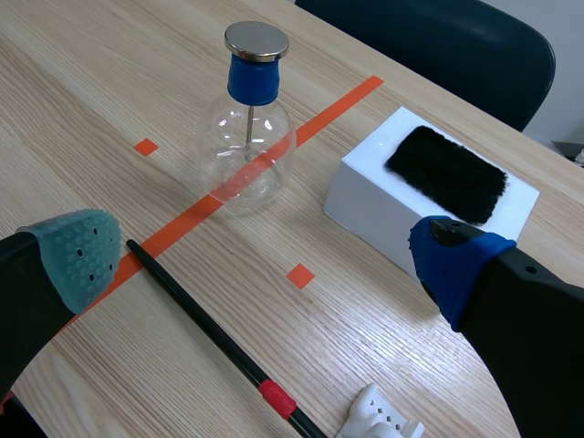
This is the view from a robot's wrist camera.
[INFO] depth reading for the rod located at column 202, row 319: 28.0 cm
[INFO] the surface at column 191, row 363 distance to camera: 27.3 cm
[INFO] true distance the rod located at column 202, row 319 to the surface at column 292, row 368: 8.1 cm
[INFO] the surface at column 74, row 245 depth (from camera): 9.5 cm
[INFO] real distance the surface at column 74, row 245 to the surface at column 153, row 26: 51.9 cm
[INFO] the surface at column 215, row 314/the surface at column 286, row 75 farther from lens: the surface at column 286, row 75
